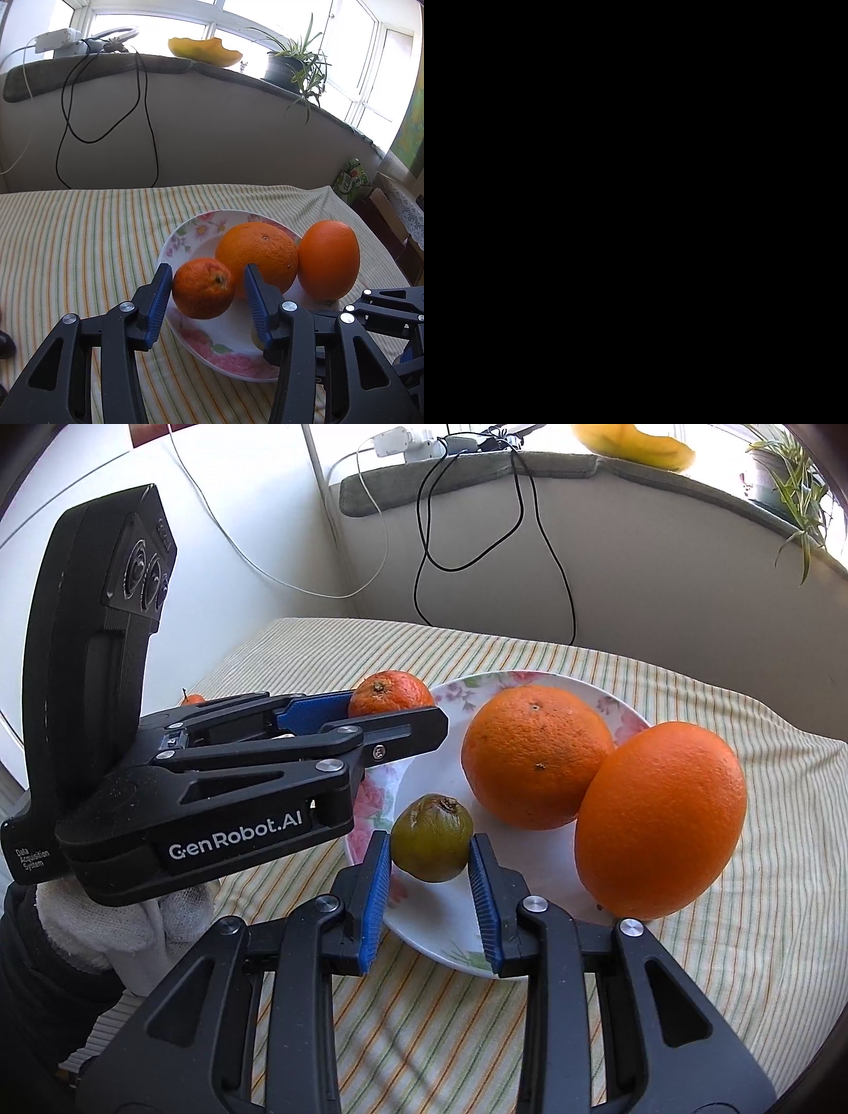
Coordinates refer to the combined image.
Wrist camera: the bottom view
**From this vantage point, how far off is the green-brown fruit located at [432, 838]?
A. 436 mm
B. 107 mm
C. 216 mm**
B.

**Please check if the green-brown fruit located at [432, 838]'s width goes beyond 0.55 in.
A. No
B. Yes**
B.

